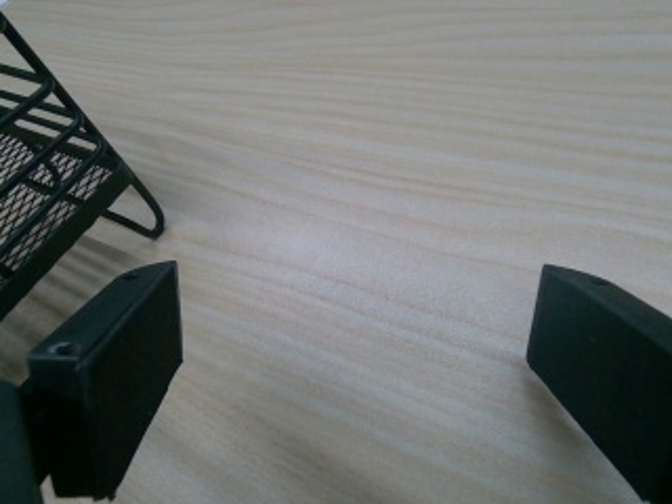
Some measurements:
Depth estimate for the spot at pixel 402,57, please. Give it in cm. 19cm.
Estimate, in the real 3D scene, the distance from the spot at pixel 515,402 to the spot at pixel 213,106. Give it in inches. 6in.
